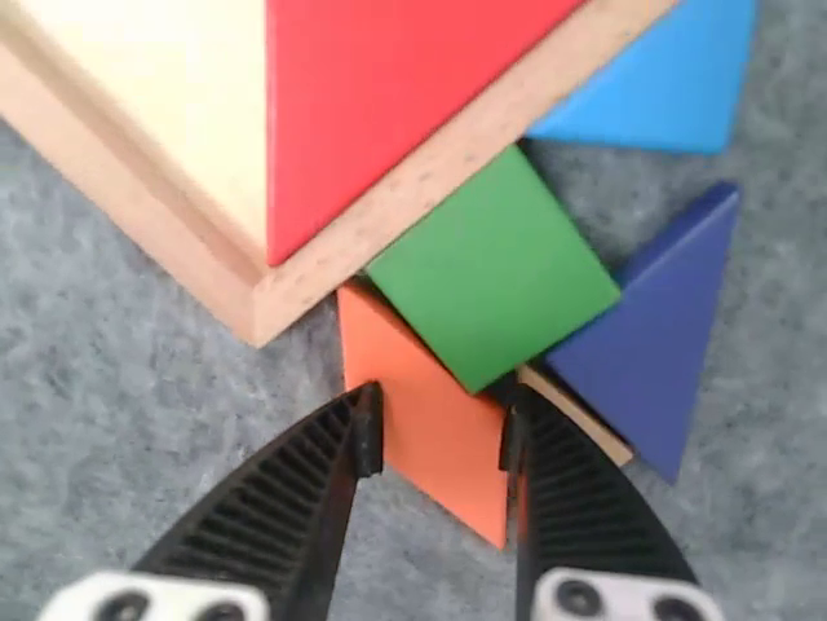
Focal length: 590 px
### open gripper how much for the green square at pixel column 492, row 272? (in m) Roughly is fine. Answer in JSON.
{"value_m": 0.04}

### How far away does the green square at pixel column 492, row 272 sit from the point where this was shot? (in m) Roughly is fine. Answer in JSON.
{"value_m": 0.11}

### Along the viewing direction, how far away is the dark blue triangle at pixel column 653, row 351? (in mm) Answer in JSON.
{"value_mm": 118}

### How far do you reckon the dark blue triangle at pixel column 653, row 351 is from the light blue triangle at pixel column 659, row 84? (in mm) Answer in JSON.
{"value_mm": 51}

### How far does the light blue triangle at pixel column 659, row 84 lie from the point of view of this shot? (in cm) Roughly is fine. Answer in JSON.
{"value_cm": 10}

